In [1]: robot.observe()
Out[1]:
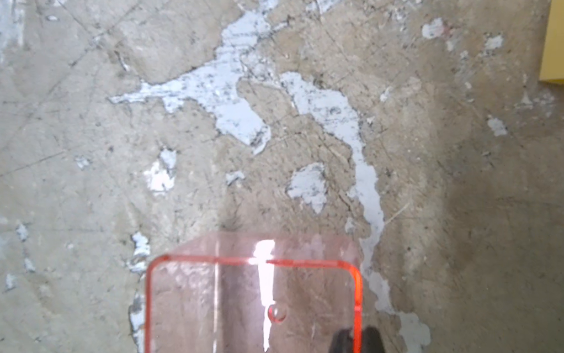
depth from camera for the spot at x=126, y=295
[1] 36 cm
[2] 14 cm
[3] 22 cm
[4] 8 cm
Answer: [2] 14 cm
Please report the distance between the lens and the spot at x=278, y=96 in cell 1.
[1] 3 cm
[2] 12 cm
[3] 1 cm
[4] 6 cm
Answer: [2] 12 cm
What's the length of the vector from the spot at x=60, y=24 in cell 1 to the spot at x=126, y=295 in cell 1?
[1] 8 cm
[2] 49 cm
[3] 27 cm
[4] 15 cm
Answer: [1] 8 cm
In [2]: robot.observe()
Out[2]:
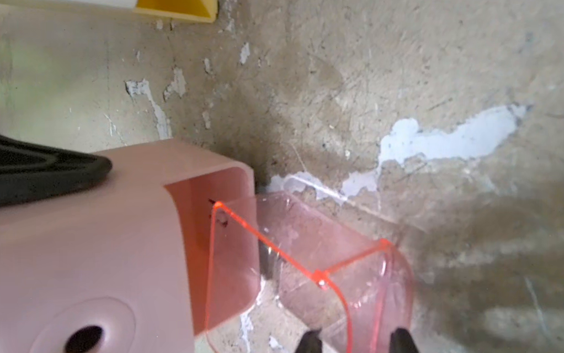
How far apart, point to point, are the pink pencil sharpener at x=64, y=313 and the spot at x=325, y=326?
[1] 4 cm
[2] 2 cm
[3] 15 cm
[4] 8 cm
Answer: [4] 8 cm
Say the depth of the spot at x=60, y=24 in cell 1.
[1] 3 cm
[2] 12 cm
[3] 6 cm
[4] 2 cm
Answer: [2] 12 cm
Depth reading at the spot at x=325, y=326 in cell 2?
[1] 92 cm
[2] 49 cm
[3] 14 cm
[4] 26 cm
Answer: [3] 14 cm
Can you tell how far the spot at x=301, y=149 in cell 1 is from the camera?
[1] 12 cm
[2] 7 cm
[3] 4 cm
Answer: [1] 12 cm
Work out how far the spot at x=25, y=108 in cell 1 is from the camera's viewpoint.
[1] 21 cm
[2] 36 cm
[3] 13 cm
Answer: [3] 13 cm
